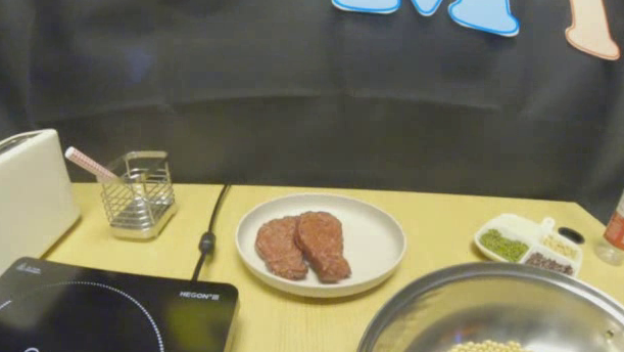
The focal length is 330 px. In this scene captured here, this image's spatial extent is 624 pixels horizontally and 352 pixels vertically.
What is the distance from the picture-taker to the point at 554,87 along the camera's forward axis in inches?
21.35

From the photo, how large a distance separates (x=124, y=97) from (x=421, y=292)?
0.620 m

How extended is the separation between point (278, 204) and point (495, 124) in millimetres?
462

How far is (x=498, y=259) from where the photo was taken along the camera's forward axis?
1.246 feet

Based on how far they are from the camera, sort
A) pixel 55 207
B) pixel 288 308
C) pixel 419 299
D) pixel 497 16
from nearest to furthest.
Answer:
pixel 419 299 < pixel 288 308 < pixel 55 207 < pixel 497 16

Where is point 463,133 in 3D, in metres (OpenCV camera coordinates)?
(0.294, -0.102, 0.589)

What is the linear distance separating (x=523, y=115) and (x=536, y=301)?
479 mm

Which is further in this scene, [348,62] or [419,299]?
[348,62]

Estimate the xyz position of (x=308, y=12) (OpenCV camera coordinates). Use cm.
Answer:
(-0.7, -32.6, 50.7)

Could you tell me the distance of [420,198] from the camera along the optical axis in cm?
59.4

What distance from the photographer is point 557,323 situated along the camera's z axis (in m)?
0.232

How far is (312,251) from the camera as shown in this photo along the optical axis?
0.374 m

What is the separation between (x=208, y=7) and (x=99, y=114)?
1.040 feet

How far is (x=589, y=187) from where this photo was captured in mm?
620

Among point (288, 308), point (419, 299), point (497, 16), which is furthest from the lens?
point (497, 16)

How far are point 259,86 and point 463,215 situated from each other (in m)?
0.443

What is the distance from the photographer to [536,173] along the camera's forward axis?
2.006 feet

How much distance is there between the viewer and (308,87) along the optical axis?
1.839 feet

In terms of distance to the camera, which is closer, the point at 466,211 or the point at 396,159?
the point at 466,211

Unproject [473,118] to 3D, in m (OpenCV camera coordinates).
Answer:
(0.312, -0.137, 0.577)

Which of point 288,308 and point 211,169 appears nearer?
point 288,308

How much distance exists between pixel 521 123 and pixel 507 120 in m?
0.039

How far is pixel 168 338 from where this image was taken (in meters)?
0.204
